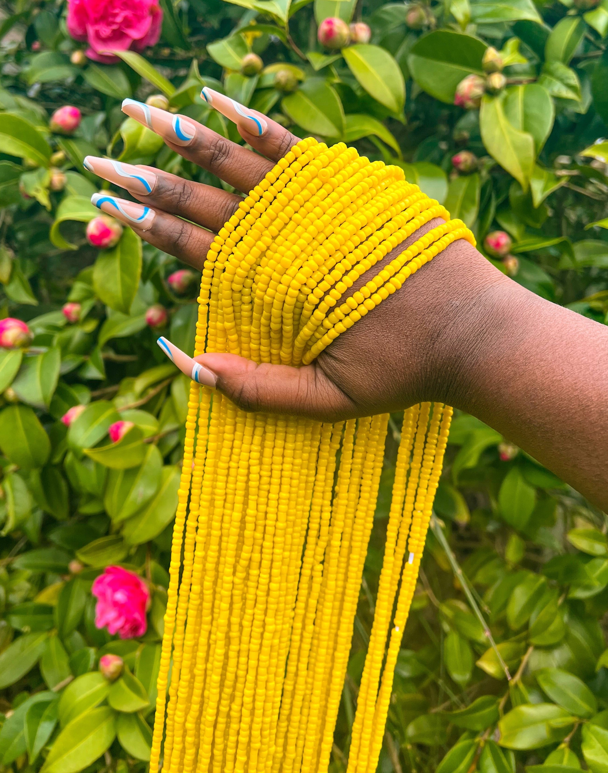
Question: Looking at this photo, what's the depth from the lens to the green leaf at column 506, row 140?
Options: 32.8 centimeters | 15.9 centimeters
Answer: 32.8 centimeters

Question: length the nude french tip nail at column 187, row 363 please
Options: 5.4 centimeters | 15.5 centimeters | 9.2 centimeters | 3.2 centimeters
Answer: 3.2 centimeters

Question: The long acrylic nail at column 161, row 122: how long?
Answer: 3.2 centimeters

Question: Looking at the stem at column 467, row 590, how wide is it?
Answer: 0.3 centimeters

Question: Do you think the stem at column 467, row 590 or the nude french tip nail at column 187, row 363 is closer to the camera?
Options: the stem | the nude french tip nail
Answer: the nude french tip nail

